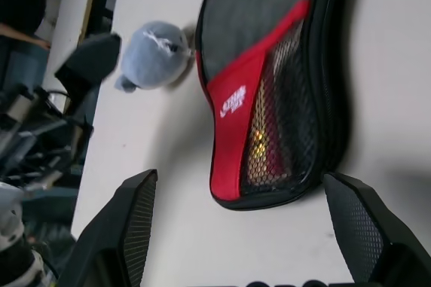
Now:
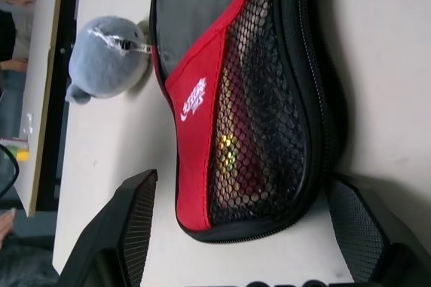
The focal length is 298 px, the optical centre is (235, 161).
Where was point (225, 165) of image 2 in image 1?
[256, 152]
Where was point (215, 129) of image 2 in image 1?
[250, 126]
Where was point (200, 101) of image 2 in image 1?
[240, 103]
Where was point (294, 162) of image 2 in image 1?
[307, 154]
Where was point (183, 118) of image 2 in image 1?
[222, 115]
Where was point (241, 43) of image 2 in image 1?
[276, 64]
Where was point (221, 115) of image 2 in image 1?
[256, 116]
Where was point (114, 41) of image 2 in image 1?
[164, 43]
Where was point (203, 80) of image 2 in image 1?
[243, 87]
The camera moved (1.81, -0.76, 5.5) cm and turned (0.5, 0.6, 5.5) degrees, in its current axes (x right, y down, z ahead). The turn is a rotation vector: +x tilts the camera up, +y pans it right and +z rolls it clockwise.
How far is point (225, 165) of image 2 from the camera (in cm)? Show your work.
In image 1: (256, 152)
Lens distortion: small
Corrected for the turn = (256, 152) rotated by (-0.5, -0.6, -5.5) degrees = (252, 153)
Shift in x = 252 - 225 = 27 px
Pixels from centre = 252 - 235 = 17 px
Depth = (focal length * move right - pixels from centre * move ahead) / shift = (298 * 1.81 - 17 * 5.5) / 27 = (539.38 - 93.5) / 27 = 445.88 / 27 = 16.5 cm
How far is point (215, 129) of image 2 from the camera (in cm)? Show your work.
In image 1: (250, 126)
Lens distortion: small
Corrected for the turn = (250, 126) rotated by (-0.5, -0.6, -5.5) degrees = (244, 128)
Shift in x = 244 - 215 = 29 px
Pixels from centre = 244 - 235 = 9 px
Depth = (focal length * move right - pixels from centre * move ahead) / shift = (298 * 1.81 - 9 * 5.5) / 29 = (539.38 - 49.5) / 29 = 489.88 / 29 = 16.9 cm
